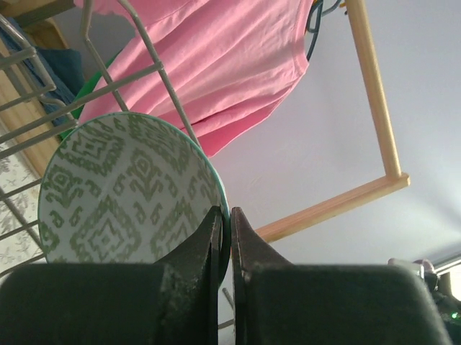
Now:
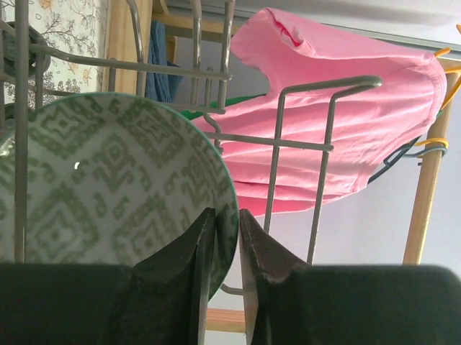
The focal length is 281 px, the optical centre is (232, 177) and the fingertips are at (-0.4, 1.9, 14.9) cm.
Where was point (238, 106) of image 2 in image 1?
[117, 62]
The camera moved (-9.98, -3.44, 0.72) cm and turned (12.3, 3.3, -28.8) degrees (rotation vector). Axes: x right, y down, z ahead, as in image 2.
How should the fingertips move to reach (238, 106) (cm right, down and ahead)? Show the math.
In image 1: (117, 62)
Lens distortion: small
Without the rotation = (117, 62) rotated by (-12.3, -3.3, 28.8) degrees = (160, 83)
Parallax in x = 160 − 238 = -78 px
Pixels from centre = 160 − 232 = -72 px
Depth = (focal length × move right − pixels from centre × move ahead) ÷ parallax = (281 × (-9.98) − (-72) × 0.72) ÷ (-78) = (-2804.38 − (-51.84)) ÷ (-78) = -2752.54 ÷ (-78) = 35.3 cm
Right of the camera = (x − centre x) × depth ÷ focal length = (238 − 232) × 35.3 ÷ 281 = 0.8 cm
Down from the camera = (y − centre y) × depth ÷ focal length = (106 − 177) × 35.3 ÷ 281 = -8.9 cm
Offset = (right, down, depth) − fingertips = (0.8, -8.9, 35.3) − (-0.4, 1.9, 14.9) = (1.2, -10.8, 20.4) cm
Between the fingers? no
